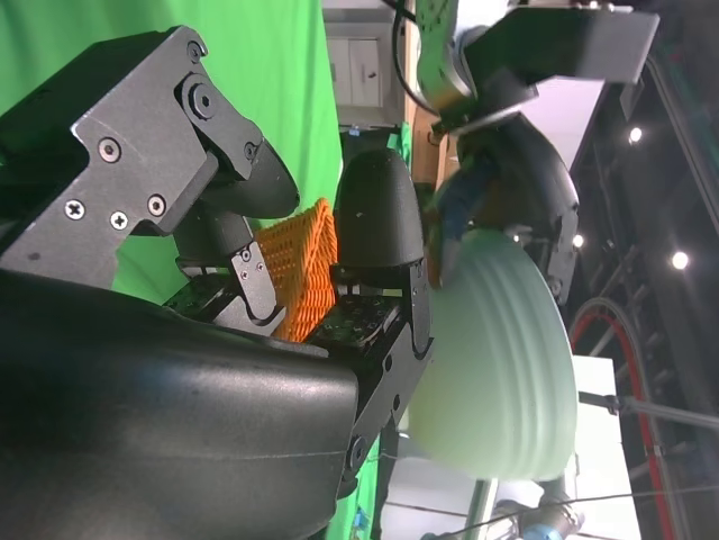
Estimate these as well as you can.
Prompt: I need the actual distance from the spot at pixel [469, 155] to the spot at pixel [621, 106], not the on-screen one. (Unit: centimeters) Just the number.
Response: 485.4

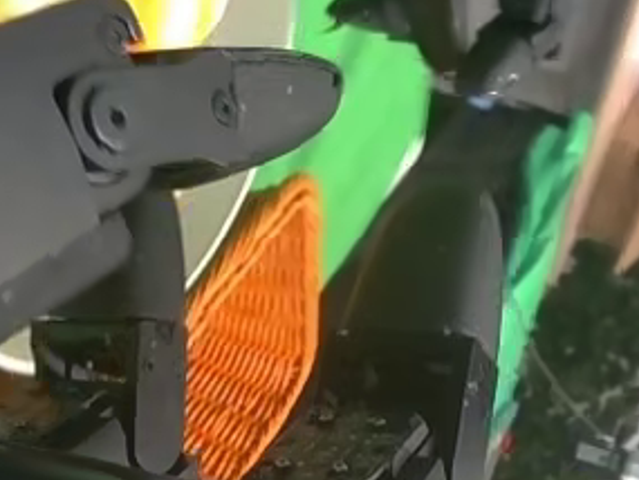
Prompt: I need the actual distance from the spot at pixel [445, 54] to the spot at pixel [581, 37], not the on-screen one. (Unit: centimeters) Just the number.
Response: 212.1

